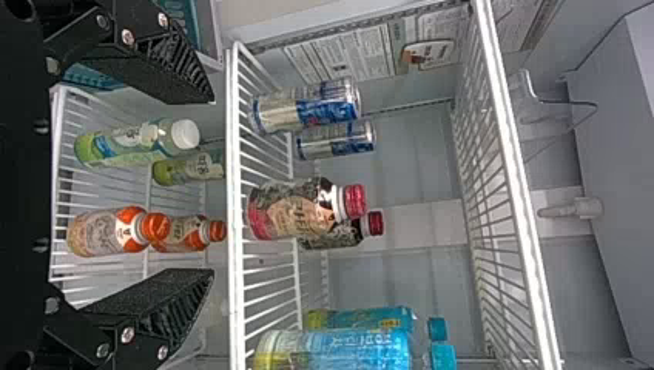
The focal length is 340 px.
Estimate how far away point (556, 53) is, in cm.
50.5
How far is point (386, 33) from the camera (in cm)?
43.3
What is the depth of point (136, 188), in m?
0.613
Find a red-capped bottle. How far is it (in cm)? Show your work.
Position in the image: (350, 232)
Opposite edges: (307, 249), (382, 221)
Size in the image = √((382 - 307)² + (249 - 221)²) = 80 px
Real size ≈ 12.4 cm
Depth = focal length × real size / size in the image = 340 × 12.4 / 80 = 52.7 cm
